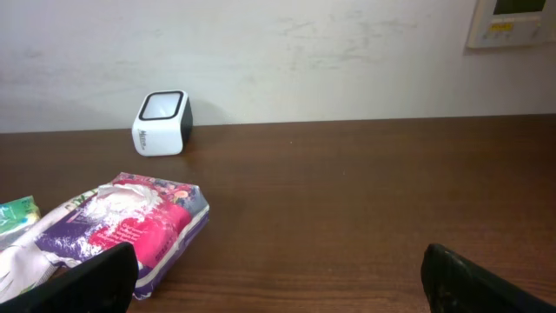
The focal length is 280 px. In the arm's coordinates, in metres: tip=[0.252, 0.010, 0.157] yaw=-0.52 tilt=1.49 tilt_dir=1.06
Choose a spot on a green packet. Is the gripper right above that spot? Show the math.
Green packet: pixel (20, 213)
Going straight down, the gripper lands: below the picture
Gap right in the picture ≈ -0.307 m
Gap up in the picture ≈ 0.182 m
Picture right, in the arm's axes = (cos(yaw), sin(yaw)) = (cos(-0.52), sin(-0.52)) = (0.868, -0.497)
Picture up, in the arm's axes = (-sin(yaw), cos(yaw)) = (0.497, 0.868)
Move = gap right × picture right + gap up × picture up = -0.307 × (0.868, -0.497) + 0.182 × (0.497, 0.868) = (-0.176, 0.311) m
New position = tip + move = (0.252, 0.010) + (-0.176, 0.311) = (0.076, 0.321) m
Distance to move = √((-0.176)² + 0.311²) = 0.357 m
Lined up (within 0.02 m)? 0.357 ≥ 0.02, so no
